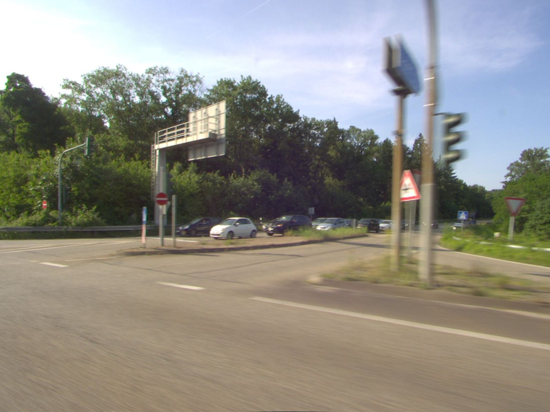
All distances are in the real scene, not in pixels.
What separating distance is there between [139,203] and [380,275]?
1085 inches

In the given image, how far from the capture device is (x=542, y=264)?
45.6ft

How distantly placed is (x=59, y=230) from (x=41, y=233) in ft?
3.86

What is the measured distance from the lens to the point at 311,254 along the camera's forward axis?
15.7 metres

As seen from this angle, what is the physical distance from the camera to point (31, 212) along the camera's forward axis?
28.9 meters

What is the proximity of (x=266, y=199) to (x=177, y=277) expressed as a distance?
3494 cm

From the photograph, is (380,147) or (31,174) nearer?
(31,174)

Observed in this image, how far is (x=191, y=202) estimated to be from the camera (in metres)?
33.4

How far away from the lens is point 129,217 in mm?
28795

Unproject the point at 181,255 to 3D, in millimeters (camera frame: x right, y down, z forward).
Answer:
(-3715, 1915, 13536)

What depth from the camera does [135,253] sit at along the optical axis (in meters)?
13.7

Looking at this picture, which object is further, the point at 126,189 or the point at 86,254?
the point at 126,189

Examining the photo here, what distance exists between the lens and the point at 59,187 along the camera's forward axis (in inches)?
1123

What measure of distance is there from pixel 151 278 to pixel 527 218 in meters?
91.7

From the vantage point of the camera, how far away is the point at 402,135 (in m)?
8.97

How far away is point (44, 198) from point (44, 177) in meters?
2.14

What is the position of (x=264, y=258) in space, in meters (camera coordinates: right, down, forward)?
(-0.42, 2.02, 13.52)

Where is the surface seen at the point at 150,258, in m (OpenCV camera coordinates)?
(-4.59, 1.86, 12.61)

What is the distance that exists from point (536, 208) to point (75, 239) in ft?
281

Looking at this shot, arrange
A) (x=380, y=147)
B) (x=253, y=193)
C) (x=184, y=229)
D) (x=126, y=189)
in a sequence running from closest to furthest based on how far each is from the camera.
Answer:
(x=184, y=229) → (x=126, y=189) → (x=253, y=193) → (x=380, y=147)

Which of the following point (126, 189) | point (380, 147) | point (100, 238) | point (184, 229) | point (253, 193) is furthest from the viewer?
point (380, 147)

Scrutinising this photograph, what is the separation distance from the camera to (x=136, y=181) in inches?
1179

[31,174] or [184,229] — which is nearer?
[184,229]
